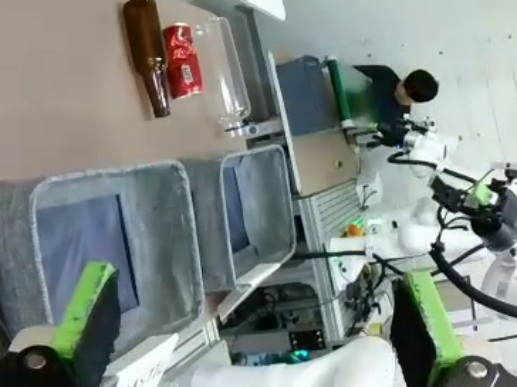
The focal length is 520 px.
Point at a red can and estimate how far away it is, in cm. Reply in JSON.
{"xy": [179, 60], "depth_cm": 87.6}
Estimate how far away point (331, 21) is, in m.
3.715
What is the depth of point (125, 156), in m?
0.757
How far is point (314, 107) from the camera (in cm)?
200.7
